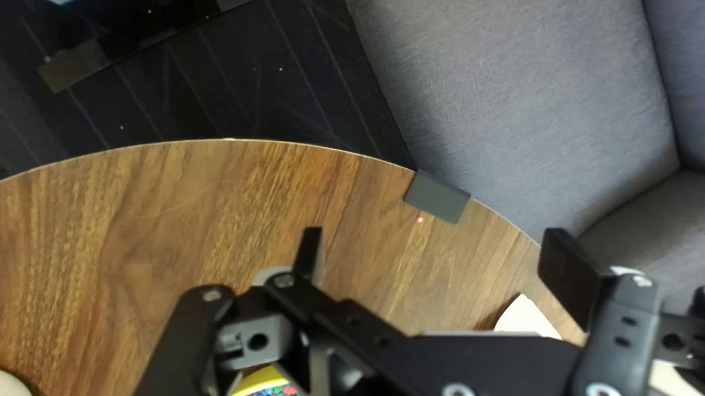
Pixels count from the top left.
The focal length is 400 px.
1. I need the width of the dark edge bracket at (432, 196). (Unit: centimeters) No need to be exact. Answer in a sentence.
The dark edge bracket at (432, 196) has a width of 3 cm.
